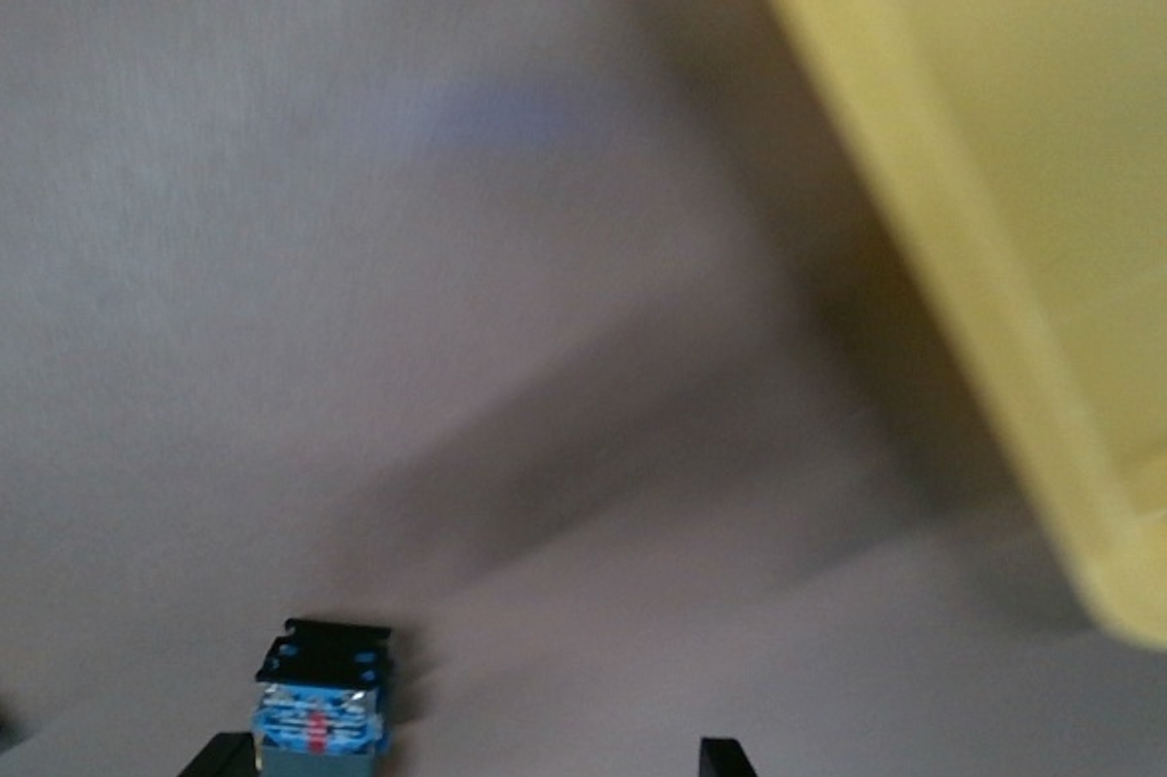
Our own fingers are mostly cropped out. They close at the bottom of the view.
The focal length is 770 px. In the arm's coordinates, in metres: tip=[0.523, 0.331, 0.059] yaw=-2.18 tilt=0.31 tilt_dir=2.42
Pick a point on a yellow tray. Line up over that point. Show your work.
Yellow tray: at (1001, 127)
Going straight down, the gripper lands at: (506, 586)
Offset right in the image ≈ 0.113 m
Offset up in the image ≈ 0.124 m
Image right, in the arm's axes = (cos(yaw), sin(yaw)) = (cos(-2.18), sin(-2.18)) = (-0.572, -0.820)
Image up, in the arm's axes = (-sin(yaw), cos(yaw)) = (0.820, -0.572)
Move = offset right × image right + offset up × image up = 0.113 × (-0.572, -0.820) + 0.124 × (0.820, -0.572) = (0.037, -0.164) m
Target = tip + move = (0.523, 0.331) + (0.037, -0.164) = (0.560, 0.167) m
Length of the move = √(0.037² + (-0.164)²) = 0.168 m
Lined up to begin with (within 0.02 m)? 0.168 ≥ 0.02, so no
